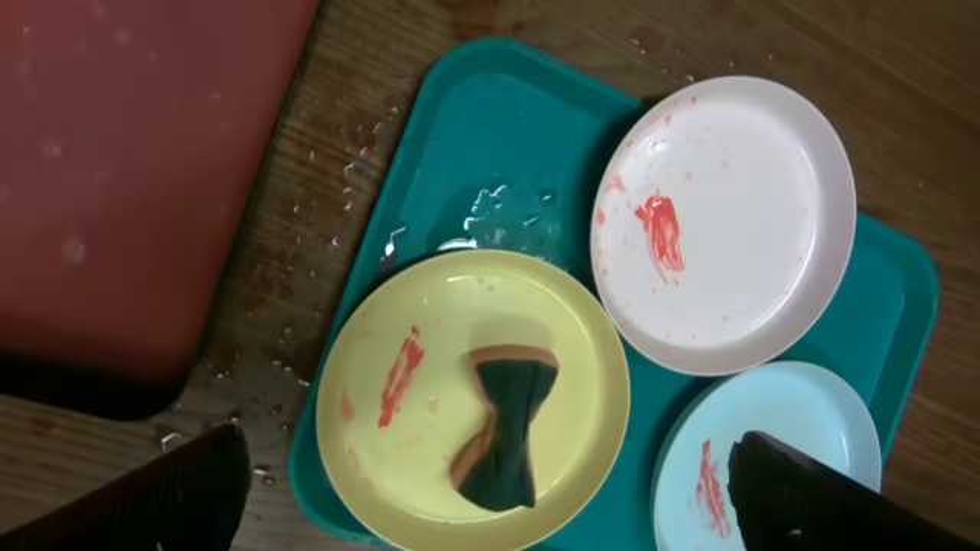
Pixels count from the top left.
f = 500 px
the sponge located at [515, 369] depth along approach from the jaw tips:
6.4 in
the white plate located at [715, 280] depth along approach from the jaw tips:
9.0 in
the yellow-green plate located at [478, 299] depth along approach from the jaw tips:
7.7 in
the tray located at [518, 124] depth along approach from the jaw tips:
9.4 in
TCP line-up move for the tray located at [518, 124]:
Right by 0.7 in; up by 0.9 in
left or right from the fingertips to the white plate located at [715, 280]:
Right
